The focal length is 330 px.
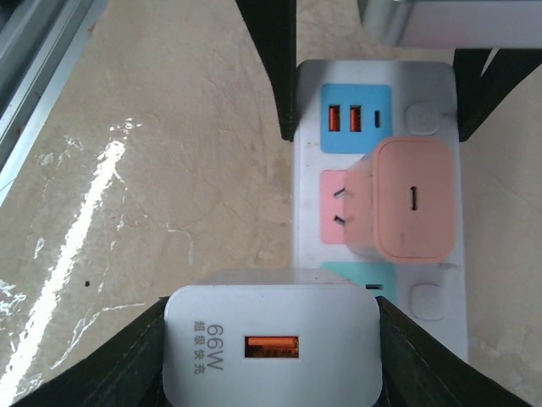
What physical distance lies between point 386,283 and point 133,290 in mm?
138

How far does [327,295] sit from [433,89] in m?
0.125

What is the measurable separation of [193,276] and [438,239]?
13.8 cm

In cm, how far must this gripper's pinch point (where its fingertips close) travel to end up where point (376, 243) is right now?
4.1

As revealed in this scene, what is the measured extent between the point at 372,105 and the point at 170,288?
0.148 meters

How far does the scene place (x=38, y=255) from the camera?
185 mm

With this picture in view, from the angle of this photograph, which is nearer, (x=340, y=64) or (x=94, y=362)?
(x=94, y=362)

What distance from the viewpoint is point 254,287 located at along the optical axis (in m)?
0.082

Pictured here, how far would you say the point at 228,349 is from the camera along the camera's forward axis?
0.079 metres

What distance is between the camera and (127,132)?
21.0 centimetres

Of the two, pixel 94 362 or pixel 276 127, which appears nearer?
pixel 94 362

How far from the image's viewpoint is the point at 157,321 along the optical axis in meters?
0.080

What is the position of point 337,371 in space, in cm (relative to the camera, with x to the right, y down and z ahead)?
(1.6, 4.1, 7.9)

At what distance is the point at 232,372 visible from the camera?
0.078 m

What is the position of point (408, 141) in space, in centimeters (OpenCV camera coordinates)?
(4.6, -2.0, 11.1)

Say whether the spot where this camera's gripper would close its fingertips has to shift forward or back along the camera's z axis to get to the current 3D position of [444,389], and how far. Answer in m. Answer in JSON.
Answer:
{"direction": "back", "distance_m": 0.036}

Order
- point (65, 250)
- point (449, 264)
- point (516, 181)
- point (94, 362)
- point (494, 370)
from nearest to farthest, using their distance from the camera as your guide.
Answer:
1. point (94, 362)
2. point (449, 264)
3. point (65, 250)
4. point (494, 370)
5. point (516, 181)

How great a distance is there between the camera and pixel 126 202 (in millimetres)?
200

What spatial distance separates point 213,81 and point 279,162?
0.237 ft

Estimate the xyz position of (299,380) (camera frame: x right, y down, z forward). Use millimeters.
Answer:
(7, 42, 78)

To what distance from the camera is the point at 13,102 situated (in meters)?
0.210

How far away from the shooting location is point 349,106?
15.6 centimetres

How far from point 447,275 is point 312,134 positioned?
88 mm

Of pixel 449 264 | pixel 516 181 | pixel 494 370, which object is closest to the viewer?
pixel 449 264

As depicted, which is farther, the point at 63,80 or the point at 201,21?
the point at 201,21

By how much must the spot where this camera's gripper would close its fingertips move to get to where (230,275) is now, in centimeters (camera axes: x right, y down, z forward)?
(-1.4, -1.0, 1.0)

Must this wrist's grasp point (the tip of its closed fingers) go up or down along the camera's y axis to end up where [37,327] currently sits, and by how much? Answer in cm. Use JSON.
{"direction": "down", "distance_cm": 3.5}
